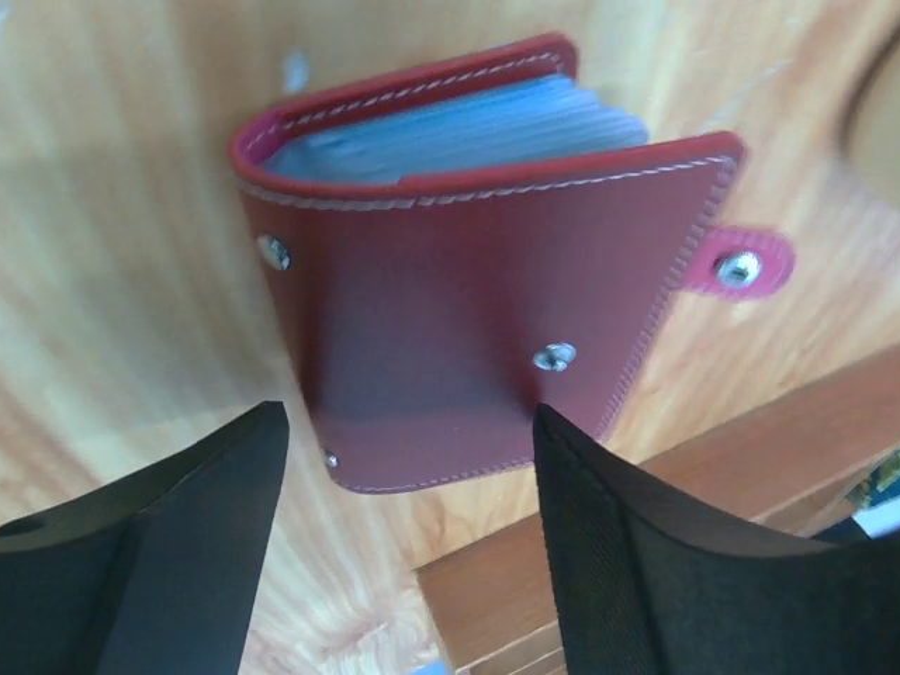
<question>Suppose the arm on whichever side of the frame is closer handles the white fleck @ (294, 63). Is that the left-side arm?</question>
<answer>yes</answer>
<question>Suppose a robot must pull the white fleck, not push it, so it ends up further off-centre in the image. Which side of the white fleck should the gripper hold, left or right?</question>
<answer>left</answer>
